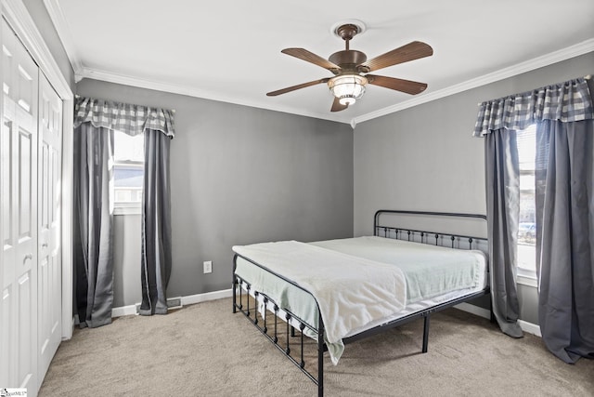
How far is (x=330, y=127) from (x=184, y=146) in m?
2.19

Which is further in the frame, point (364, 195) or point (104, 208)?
point (364, 195)

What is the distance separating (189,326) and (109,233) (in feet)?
3.94

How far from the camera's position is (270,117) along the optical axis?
4.28 meters

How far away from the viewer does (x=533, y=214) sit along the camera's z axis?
304cm

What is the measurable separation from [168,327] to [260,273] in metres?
1.15

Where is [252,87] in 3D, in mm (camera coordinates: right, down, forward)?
(-498, -1246, 3627)

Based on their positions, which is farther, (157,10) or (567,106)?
(567,106)

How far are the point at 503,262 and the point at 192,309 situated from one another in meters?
3.20

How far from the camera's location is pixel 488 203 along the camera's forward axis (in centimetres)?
316

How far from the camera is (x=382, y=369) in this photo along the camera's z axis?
2350 millimetres

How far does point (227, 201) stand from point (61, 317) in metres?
1.95

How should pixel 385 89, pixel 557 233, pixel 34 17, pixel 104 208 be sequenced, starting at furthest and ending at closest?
pixel 385 89 → pixel 104 208 → pixel 557 233 → pixel 34 17

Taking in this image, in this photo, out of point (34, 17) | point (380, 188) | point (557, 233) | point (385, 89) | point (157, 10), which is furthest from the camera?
point (380, 188)

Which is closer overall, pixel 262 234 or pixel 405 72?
pixel 405 72

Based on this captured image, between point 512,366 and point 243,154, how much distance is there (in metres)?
3.36

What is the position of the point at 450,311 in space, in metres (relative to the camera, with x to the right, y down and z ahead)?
(1.69, 1.24, 3.53)

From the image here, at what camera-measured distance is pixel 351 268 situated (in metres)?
2.44

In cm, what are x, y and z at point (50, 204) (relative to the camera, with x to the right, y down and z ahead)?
(-184, 4, 240)

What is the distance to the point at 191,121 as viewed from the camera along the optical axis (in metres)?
3.72

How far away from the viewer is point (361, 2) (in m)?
2.07

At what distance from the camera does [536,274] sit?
2.90 metres

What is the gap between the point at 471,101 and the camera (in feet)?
11.3
